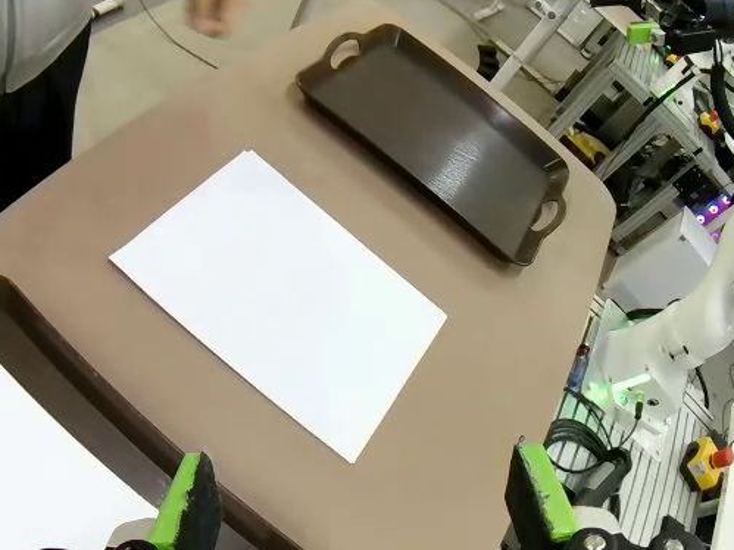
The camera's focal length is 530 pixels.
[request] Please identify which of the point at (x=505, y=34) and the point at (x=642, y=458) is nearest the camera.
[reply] The point at (x=642, y=458)
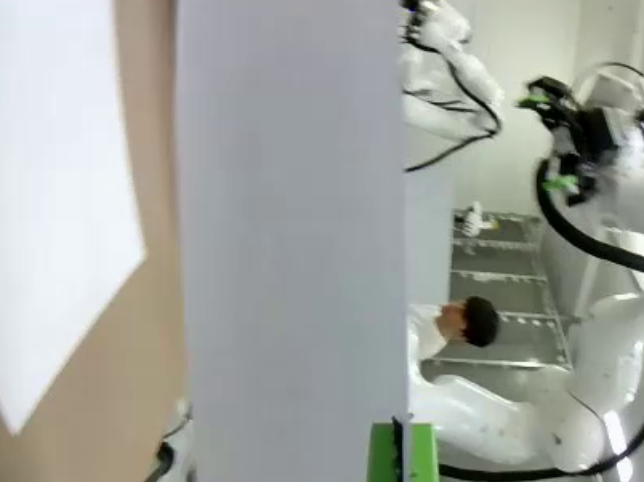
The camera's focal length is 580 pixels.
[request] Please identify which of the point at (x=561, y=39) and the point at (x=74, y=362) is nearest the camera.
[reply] The point at (x=74, y=362)
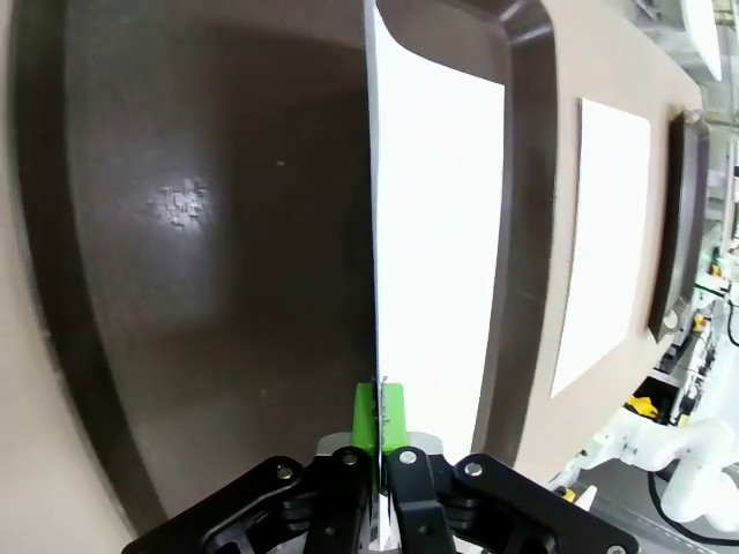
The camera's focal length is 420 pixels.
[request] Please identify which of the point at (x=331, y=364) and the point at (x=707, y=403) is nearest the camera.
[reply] The point at (x=331, y=364)
